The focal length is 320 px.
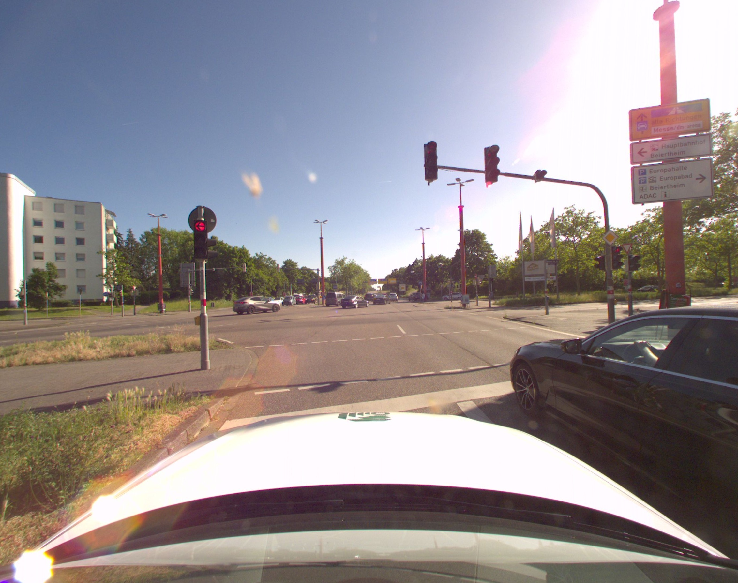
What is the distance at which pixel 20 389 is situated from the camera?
18.2 ft

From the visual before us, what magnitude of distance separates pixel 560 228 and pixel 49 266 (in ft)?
224

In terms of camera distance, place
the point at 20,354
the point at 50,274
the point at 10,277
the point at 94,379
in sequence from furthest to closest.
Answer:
1. the point at 10,277
2. the point at 50,274
3. the point at 20,354
4. the point at 94,379

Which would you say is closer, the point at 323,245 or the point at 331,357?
the point at 331,357

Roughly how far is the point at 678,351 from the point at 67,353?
12.1 metres

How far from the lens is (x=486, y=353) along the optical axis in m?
8.04

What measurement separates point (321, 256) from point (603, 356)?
46632mm

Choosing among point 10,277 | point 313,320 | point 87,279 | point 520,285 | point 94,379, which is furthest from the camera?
point 520,285

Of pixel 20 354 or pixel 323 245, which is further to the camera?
pixel 323 245

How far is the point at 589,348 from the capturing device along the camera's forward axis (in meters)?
3.15

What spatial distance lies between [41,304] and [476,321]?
56305 millimetres

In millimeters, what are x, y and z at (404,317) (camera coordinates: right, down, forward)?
(2239, 1621, 20059)

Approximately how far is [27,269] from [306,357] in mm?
69416

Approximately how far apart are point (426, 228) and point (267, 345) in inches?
1908

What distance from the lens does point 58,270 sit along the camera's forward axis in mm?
52409

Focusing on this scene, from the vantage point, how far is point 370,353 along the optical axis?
8.30 metres

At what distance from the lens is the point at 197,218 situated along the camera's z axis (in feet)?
22.8

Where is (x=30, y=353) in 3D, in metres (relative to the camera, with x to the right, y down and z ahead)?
(-9.09, 1.64, 8.23)

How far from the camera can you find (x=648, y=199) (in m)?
9.88

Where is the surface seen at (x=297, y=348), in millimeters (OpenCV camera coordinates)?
(-2131, 1650, 9291)

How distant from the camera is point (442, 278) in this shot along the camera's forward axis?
247ft

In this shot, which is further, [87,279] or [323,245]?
[87,279]

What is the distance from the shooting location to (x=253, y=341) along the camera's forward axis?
425 inches
